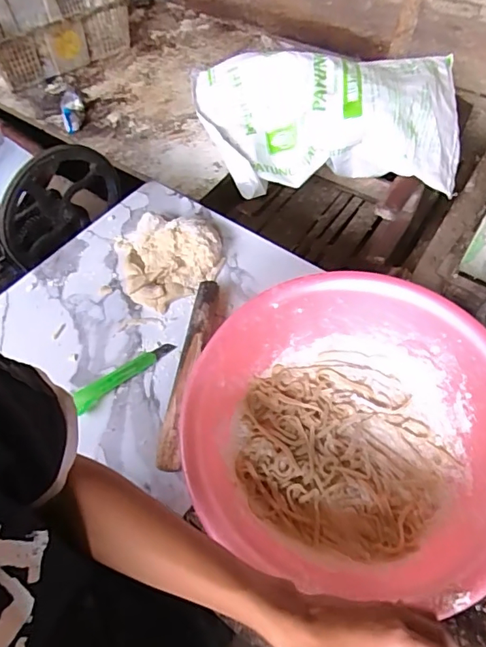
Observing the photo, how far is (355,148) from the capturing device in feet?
3.83

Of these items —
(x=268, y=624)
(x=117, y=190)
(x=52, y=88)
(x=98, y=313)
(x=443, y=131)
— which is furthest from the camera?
(x=52, y=88)

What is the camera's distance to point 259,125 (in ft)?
4.07

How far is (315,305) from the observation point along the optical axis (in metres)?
0.69

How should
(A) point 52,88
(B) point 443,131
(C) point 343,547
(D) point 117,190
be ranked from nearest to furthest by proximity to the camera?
(C) point 343,547 < (D) point 117,190 < (B) point 443,131 < (A) point 52,88

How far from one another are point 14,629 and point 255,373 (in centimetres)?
43.2

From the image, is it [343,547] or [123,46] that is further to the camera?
[123,46]

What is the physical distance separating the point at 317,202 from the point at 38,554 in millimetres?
1269

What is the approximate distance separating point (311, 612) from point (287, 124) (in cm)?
108.3

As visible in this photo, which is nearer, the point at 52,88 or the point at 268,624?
the point at 268,624

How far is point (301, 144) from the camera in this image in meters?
1.22

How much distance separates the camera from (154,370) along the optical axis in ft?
2.41

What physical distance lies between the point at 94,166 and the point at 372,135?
0.64 m

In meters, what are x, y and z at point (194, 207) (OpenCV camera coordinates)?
(-0.090, -0.217, 0.920)

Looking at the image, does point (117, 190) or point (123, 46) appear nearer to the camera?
point (117, 190)

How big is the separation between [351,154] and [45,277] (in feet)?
2.53

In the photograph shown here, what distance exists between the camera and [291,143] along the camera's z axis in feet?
4.04

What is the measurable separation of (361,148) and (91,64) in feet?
2.98

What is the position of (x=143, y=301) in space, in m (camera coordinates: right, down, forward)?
(-0.161, -0.036, 0.799)

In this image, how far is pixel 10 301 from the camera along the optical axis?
828mm

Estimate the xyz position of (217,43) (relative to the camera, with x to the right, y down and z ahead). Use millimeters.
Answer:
(-81, -905, 1577)

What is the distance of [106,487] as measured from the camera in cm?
41.3

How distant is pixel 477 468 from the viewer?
1.987 ft
